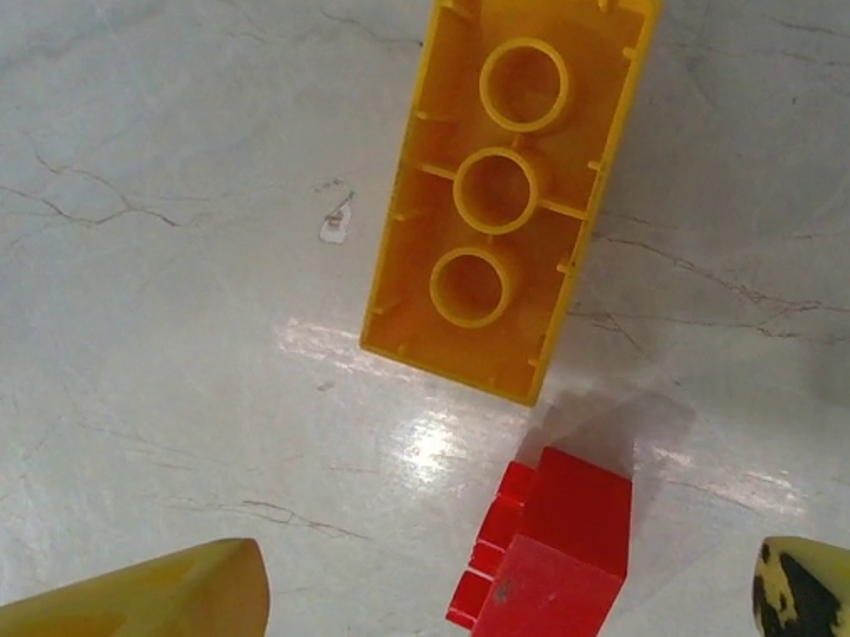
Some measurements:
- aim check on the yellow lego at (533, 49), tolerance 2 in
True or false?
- false
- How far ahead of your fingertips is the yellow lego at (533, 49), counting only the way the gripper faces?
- 1.4 in
